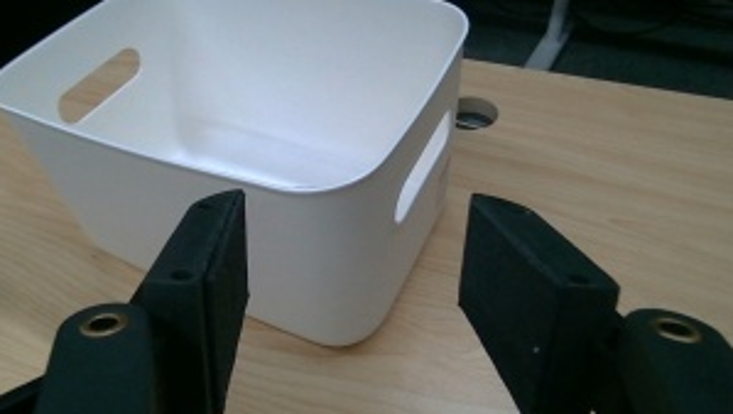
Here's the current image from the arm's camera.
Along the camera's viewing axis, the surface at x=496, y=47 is 1.74 m out.
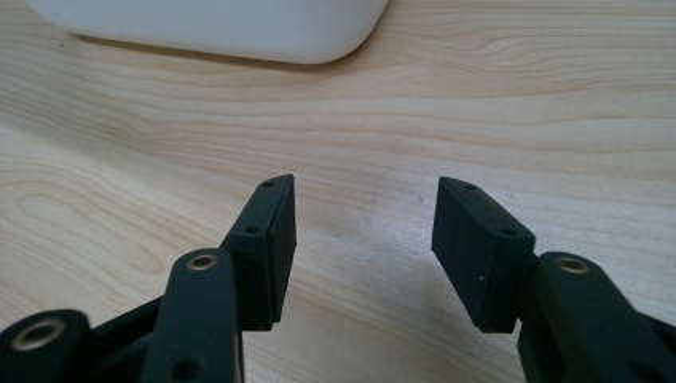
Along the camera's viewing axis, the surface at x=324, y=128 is 0.16 m out.
